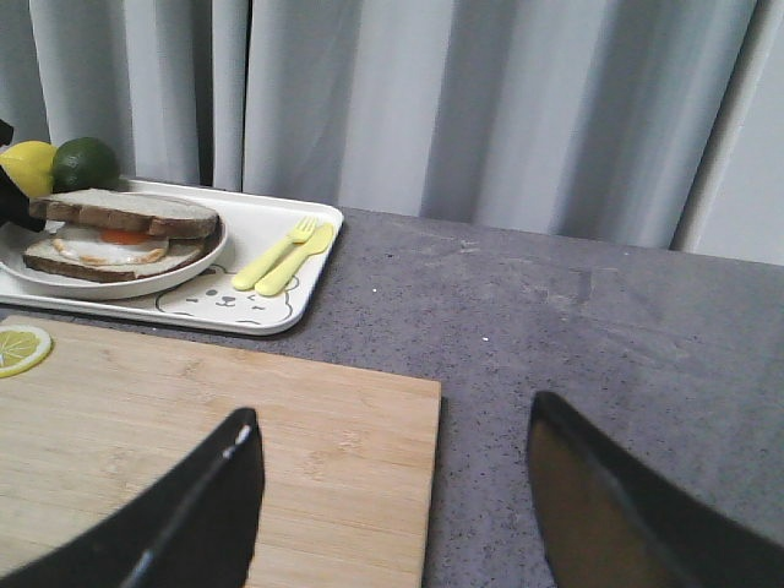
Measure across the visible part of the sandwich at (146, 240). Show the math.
True size ≈ 13.6 cm
Opposite edges: (55, 231), (210, 247)
Size in pixels = √((210 - 55)² + (247 - 231)²) = 156 px
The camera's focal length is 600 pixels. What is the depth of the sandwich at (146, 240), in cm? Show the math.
Distance from the camera = focal length × true size / size in pixels = 600 × 13.6 / 156 = 52.3 cm
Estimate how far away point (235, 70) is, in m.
0.69
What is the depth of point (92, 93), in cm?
75.8
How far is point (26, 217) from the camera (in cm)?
54.2
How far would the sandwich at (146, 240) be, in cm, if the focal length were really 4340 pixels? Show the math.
Distance from the camera = focal length × true size / size in pixels = 4340 × 13.6 / 156 = 378.4 cm
